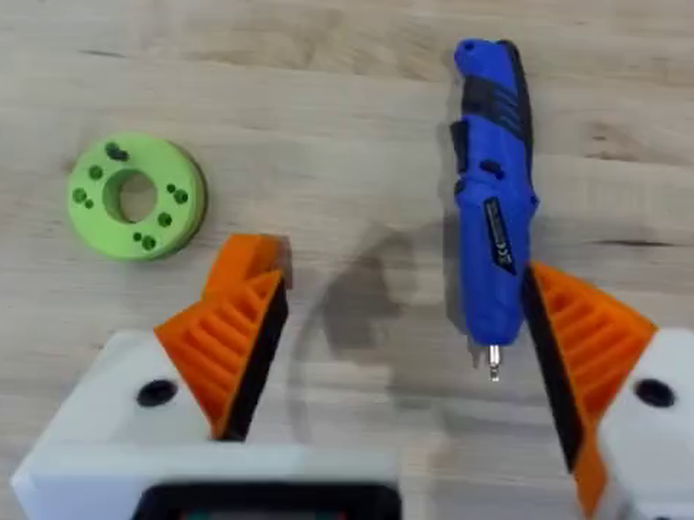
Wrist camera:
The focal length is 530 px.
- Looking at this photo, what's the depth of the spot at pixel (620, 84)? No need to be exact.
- about 37 cm
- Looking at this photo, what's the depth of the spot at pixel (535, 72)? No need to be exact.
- about 37 cm
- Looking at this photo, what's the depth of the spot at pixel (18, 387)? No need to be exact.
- about 40 cm
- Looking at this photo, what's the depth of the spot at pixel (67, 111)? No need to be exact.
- about 40 cm
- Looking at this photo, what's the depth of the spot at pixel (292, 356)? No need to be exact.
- about 38 cm
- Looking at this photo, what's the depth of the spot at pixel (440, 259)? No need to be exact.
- about 37 cm
